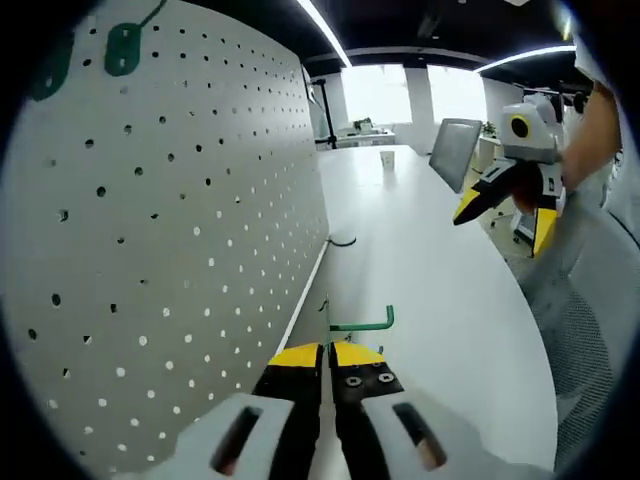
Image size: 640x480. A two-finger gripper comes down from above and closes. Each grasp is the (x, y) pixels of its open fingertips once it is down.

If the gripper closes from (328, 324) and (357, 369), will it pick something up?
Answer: Yes

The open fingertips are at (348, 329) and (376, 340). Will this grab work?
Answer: No

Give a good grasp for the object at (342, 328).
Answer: [[360, 348], [364, 322]]

